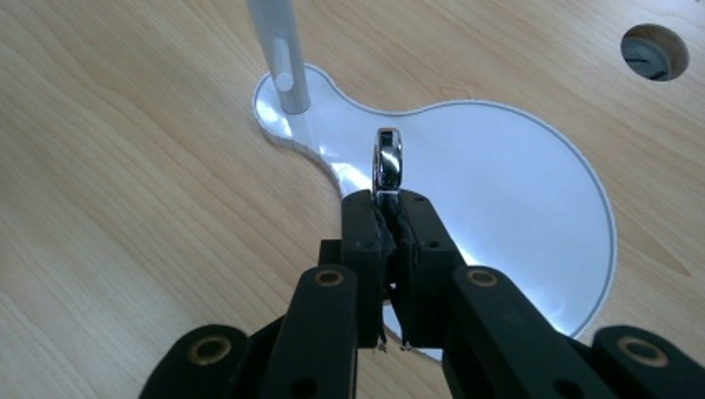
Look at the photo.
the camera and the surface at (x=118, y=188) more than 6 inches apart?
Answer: yes
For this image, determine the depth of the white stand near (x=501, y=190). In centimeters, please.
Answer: 23.2
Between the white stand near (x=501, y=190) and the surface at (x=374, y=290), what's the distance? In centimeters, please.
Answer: 17.9
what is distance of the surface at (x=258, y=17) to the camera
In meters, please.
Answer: 0.160
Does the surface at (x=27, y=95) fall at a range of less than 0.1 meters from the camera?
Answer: no
